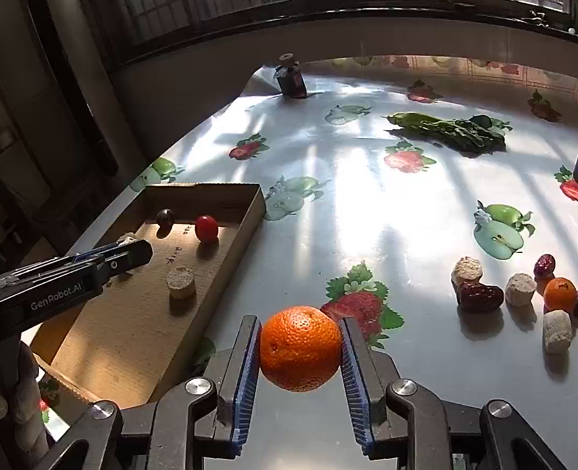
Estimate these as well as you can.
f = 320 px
**Question:** How far does the spot at pixel (206, 131) sit from the spot at pixel (211, 332)?
1: 36 inches 2: 25 inches 3: 18 inches 4: 12 inches
**Answer:** 3

**Question:** I'm wondering how far the spot at pixel (241, 372) is from the spot at pixel (197, 94).
1: 201 inches 2: 120 inches 3: 337 inches 4: 71 inches
**Answer:** 4

**Question:** Estimate depth: the spot at pixel (211, 332).
1: 17 inches 2: 11 inches
**Answer:** 2

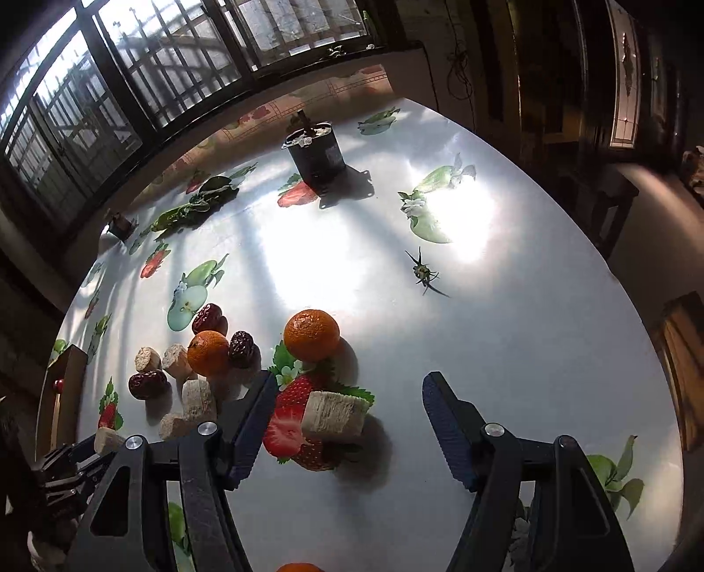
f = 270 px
**Question:** How far does the spot at pixel (519, 127) sit from the spot at pixel (510, 182)?
1: 90 inches 2: 19 inches 3: 9 inches 4: 41 inches
**Answer:** 4

**Question:** I'm wondering how far the spot at pixel (289, 257) is from the spot at pixel (575, 360).
1: 9 inches 2: 63 inches 3: 17 inches 4: 33 inches
**Answer:** 1

**Question:** Estimate depth: the spot at pixel (289, 257).
1: 4 inches 2: 9 inches 3: 2 inches
**Answer:** 2

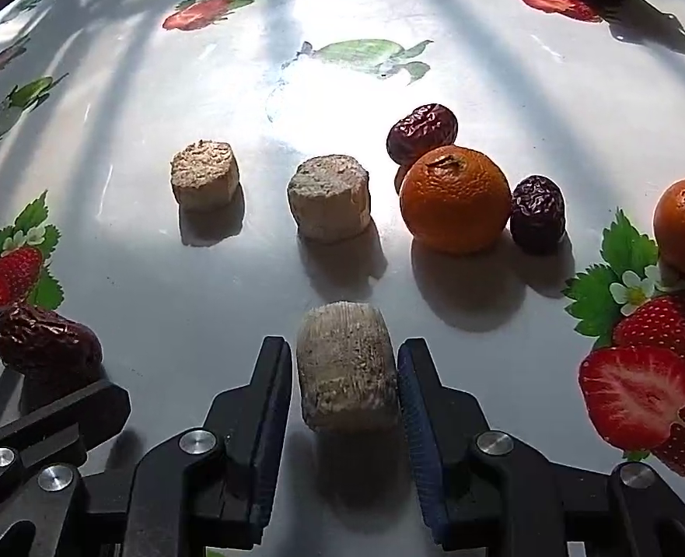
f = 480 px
**Question:** How far does the spot at pixel (358, 325) sit from the spot at pixel (162, 132)?
1: 6 inches 2: 13 inches 3: 3 inches 4: 2 inches
**Answer:** 1

**Question:** I'm wondering how far the spot at pixel (630, 369) is from the spot at pixel (75, 286).
1: 35 inches 2: 16 inches 3: 8 inches
**Answer:** 3

**Question:** Estimate depth: the spot at pixel (105, 489).
1: 6 inches 2: 3 inches 3: 12 inches 4: 1 inch
**Answer:** 2

